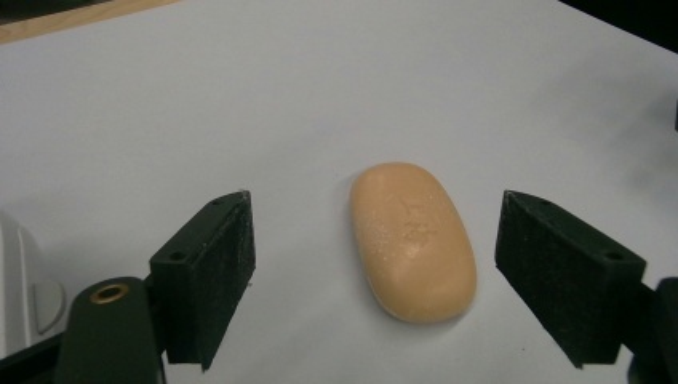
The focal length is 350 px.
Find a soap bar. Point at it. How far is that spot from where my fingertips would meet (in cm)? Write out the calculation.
Where the fingertips would meet: pixel (368, 215), depth: about 11.4 cm
Soap bar: pixel (414, 252), depth: about 16.7 cm
Forward = object depth - fingertip depth = 16.7 - 11.4 = 5.3 cm
Right of the fingertips: about 2.7 cm
Down from the fingertips: about 2.1 cm
Distance = sqrt(forward^2 + right^2 + down^2) = sqrt(5.3^2 + 2.7^2 + 2.1^2) = 6.3 cm
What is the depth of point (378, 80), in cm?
28.4
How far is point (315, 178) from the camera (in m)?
0.220
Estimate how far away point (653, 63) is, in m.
0.328
